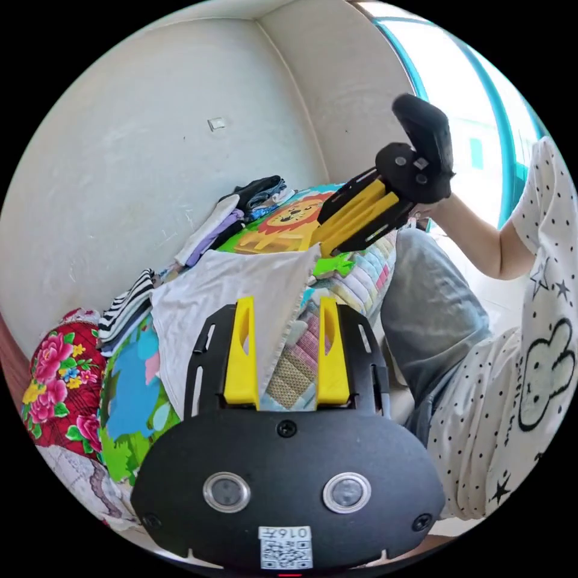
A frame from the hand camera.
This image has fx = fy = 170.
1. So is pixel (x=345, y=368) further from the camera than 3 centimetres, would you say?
Yes.
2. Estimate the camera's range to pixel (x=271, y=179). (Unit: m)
I'd say 0.876 metres.
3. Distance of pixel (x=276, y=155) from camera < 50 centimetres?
No.
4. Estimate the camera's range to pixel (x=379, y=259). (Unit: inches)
The depth is 15.4 inches.
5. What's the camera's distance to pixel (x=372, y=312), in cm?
The camera is 40.4 centimetres from pixel (x=372, y=312).
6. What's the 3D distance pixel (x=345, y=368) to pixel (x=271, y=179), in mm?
Around 1095 millimetres.
